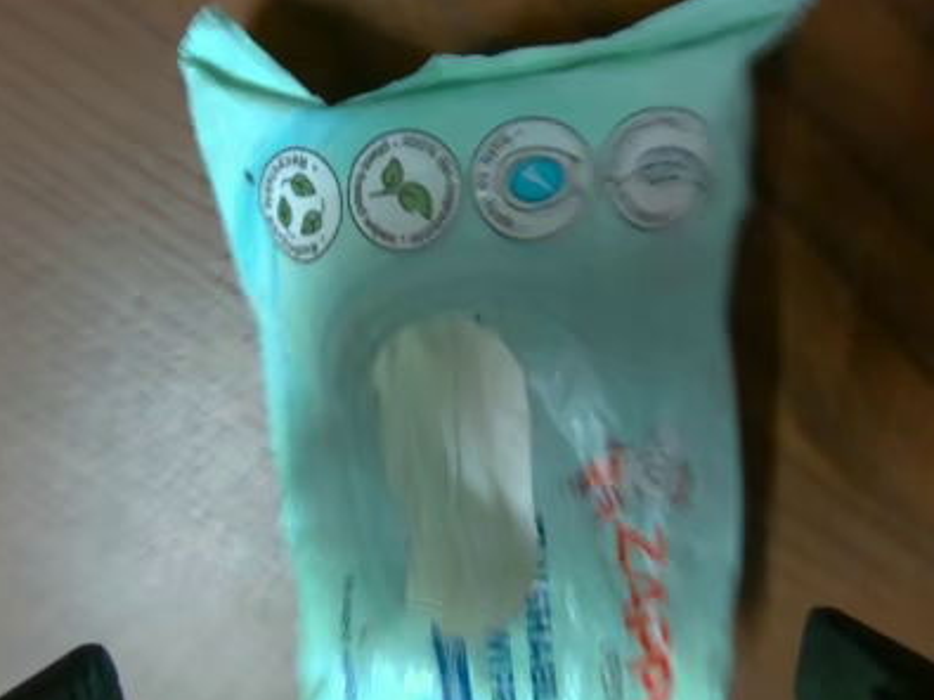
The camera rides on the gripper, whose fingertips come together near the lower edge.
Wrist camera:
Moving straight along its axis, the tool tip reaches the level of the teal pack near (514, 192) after 0.9 inches.
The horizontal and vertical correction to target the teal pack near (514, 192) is 0.4 inches right and 2.3 inches up.
